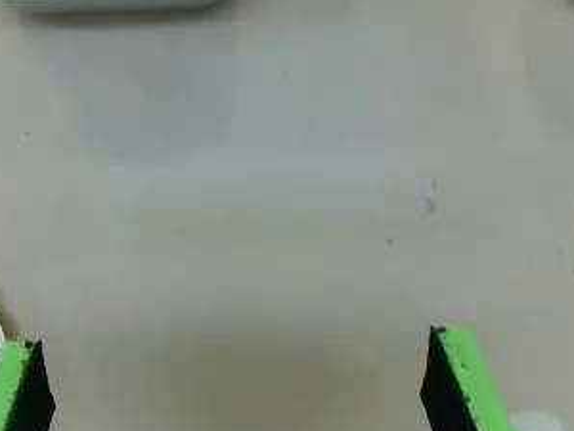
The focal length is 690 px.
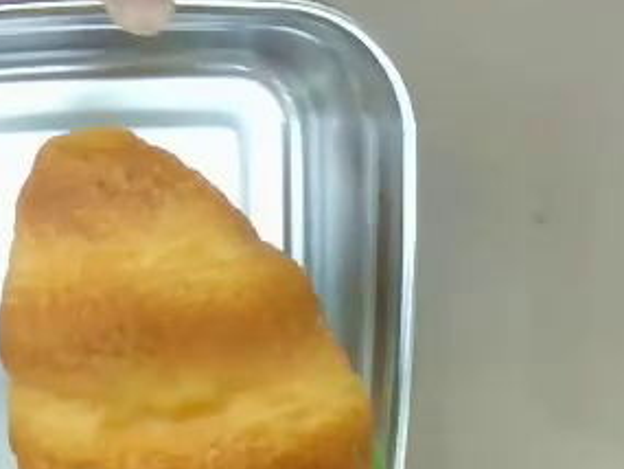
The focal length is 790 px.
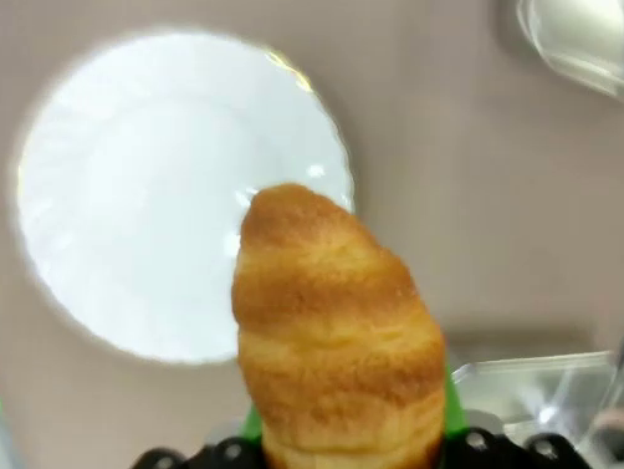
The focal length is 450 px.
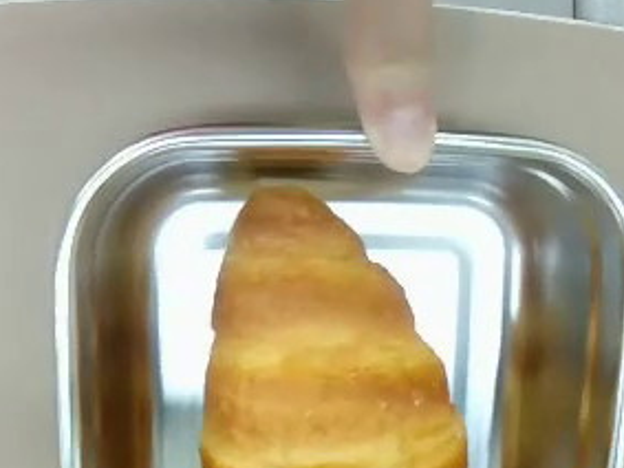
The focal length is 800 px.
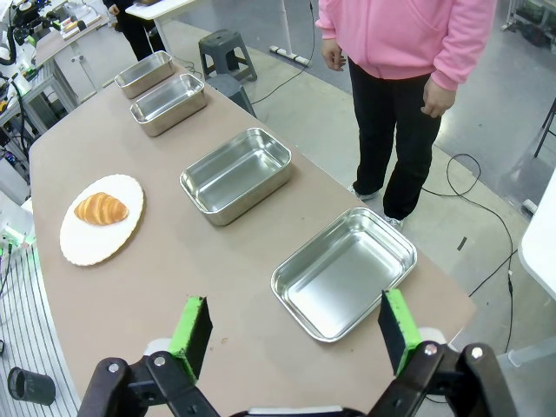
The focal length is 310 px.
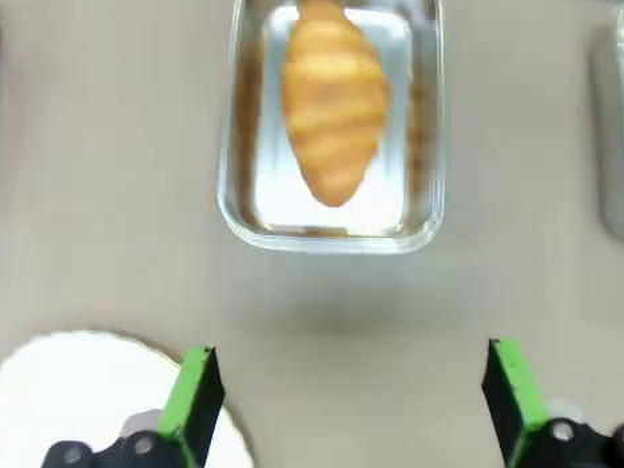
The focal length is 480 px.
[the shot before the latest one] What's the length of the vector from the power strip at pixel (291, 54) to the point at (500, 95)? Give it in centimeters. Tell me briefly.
The distance is about 177.6cm.
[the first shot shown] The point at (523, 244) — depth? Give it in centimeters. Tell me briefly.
Looks like 30.8cm.
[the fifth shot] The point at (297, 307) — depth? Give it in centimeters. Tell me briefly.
The camera is 43.3cm from the point at (297, 307).
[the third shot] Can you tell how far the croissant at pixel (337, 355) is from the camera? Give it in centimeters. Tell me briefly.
The camera is 9.5cm from the croissant at pixel (337, 355).
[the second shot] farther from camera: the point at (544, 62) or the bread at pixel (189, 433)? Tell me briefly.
The point at (544, 62), by depth.
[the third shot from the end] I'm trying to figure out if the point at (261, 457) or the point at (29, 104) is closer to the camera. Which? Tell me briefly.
The point at (261, 457).
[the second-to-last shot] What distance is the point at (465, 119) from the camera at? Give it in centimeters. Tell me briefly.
Approximately 178.3cm.
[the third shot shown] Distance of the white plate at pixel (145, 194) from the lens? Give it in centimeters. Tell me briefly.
Approximately 27.7cm.
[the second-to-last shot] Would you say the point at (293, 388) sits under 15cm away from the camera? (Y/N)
N
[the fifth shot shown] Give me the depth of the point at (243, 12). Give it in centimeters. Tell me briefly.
Depth: 331.8cm.
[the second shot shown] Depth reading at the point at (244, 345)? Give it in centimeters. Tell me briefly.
10.2cm.
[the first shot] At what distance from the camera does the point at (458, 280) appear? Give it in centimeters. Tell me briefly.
I'd say 30.5cm.
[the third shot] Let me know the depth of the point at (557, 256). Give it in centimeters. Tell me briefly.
It's about 32.6cm away.
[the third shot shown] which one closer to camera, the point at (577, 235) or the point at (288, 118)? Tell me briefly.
It's the point at (288, 118).
